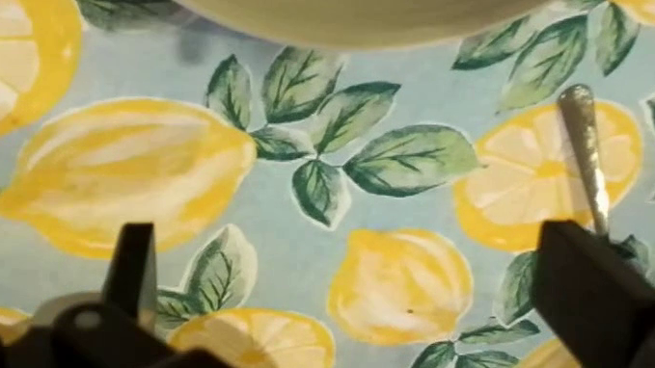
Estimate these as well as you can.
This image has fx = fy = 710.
**Question:** Which is nearer to us in this shot, the surface at (77, 7) or the surface at (532, 96)?
**Answer:** The surface at (77, 7), it seems.

**Question:** Depth reading at the surface at (572, 328)? Round it.
**Answer:** I'd estimate 0.15 m.

**Question:** At what distance from the camera does the surface at (405, 41) appear? Round it.
**Answer:** Roughly 0.21 m.

**Question:** How far away does the surface at (121, 311) sit from the point where this was shot? Round it.
**Answer:** Its depth is about 0.11 m.

**Question:** Give me the depth of the surface at (153, 115). Round it.
**Answer:** The depth is 0.24 m.

